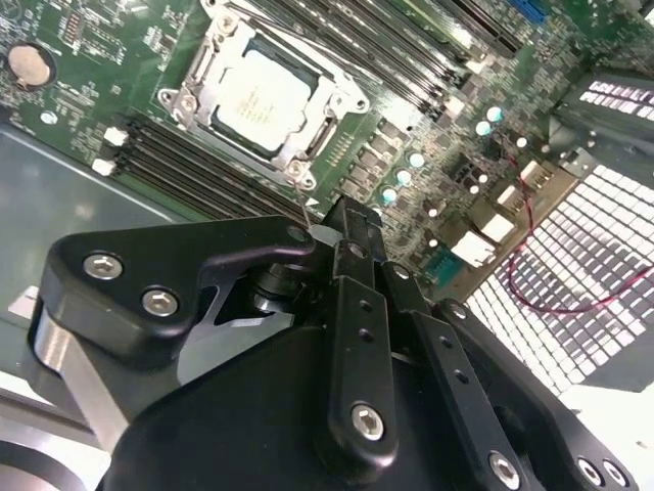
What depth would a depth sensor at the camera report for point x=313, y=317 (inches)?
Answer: 4.2
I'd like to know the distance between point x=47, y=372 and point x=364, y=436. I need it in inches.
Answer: 2.4
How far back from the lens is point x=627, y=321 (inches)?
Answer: 6.3
